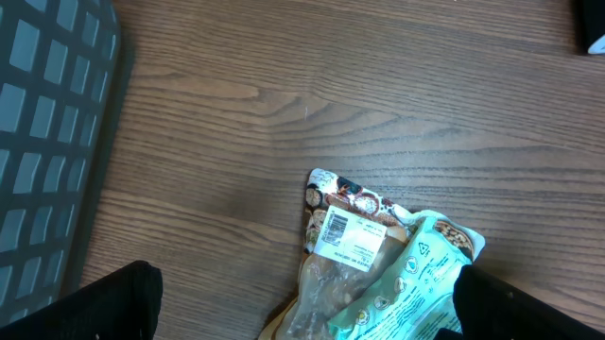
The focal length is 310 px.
Tell me the distance from the viewpoint to point [48, 212]. Measure in cm. Format: JSON Answer: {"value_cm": 21.0}
Need to know the nearer one: point [411, 304] or point [285, 258]. Format: JSON Answer: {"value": "point [411, 304]"}
Camera-to-point [549, 127] range (cm)? Format: JSON Answer: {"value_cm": 26.9}
Camera-to-point [269, 246] range (cm)? Format: JSON Answer: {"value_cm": 27.5}
Would point [247, 267] be more than 10 centimeters from the camera in this shot? Format: JSON Answer: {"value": true}
From this vantage point, how far off is point [234, 236] (cm)? Format: JSON Answer: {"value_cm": 27.7}
how far is point [269, 246] from point [247, 267] in real life
Measure in cm. Format: JSON Answer: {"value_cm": 2.8}
